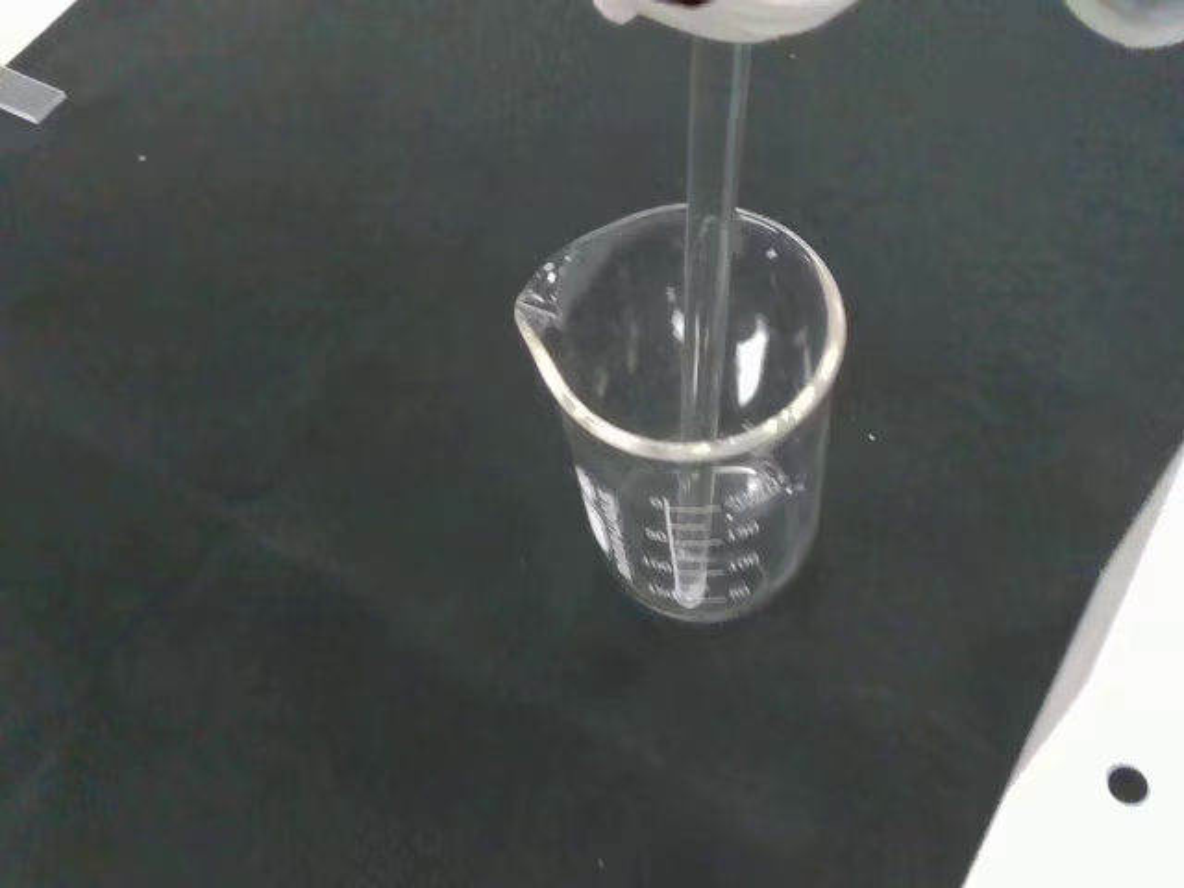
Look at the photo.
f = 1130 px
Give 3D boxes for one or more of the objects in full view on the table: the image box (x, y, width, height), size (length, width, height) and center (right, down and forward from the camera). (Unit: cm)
- clear glass beaker: [516, 205, 329, 417], [6.8, 6.5, 9.8], [2.6, -0.1, 28.8] cm

